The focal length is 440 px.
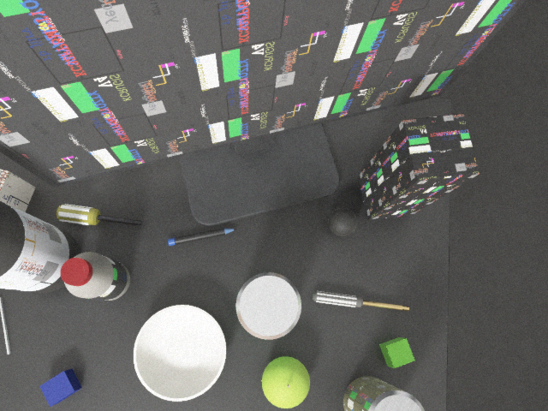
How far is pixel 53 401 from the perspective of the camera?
52.9cm

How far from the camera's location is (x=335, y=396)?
0.574 metres

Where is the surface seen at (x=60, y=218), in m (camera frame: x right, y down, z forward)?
(-0.289, 0.018, 0.591)

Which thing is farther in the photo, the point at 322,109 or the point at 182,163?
the point at 182,163

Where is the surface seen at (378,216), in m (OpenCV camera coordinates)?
(0.147, 0.015, 0.612)

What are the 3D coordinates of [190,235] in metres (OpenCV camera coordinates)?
(-0.116, 0.041, 0.606)

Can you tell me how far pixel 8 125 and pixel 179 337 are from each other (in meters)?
0.330

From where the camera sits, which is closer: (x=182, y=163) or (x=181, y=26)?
(x=181, y=26)

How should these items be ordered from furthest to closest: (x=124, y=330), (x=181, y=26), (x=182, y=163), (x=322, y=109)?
(x=182, y=163) > (x=124, y=330) > (x=322, y=109) > (x=181, y=26)

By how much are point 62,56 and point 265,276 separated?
298mm

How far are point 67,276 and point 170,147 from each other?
0.184m

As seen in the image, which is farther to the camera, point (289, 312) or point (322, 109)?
point (322, 109)

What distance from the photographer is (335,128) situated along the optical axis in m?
0.668

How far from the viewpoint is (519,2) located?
42.3 cm

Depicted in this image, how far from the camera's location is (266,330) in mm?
483

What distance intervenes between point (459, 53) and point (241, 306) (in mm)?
375

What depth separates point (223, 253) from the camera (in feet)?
2.006

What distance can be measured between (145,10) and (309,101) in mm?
244

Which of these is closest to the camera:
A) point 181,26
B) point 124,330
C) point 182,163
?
point 181,26

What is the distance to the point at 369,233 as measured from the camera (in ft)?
2.069

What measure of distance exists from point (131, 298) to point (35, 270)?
0.137m

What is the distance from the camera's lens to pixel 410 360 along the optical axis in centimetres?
56.3

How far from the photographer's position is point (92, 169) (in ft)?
1.706
